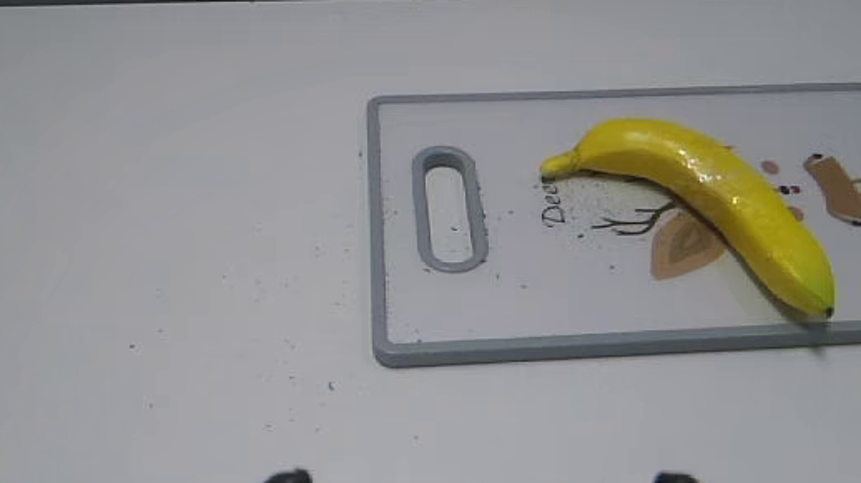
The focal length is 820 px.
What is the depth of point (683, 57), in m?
0.61
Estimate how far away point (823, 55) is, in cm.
61.3
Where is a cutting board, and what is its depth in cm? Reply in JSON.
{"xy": [501, 266], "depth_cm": 45.8}
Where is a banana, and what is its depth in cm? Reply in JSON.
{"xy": [670, 155], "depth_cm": 47.8}
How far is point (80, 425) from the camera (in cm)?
38.7
